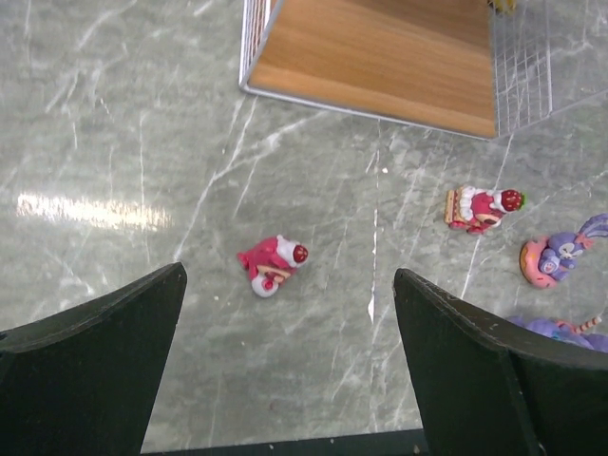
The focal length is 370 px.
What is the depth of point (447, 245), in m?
0.402
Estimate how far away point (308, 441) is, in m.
0.324
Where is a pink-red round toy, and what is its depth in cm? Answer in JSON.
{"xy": [277, 256], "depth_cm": 27.4}
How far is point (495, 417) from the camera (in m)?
0.070
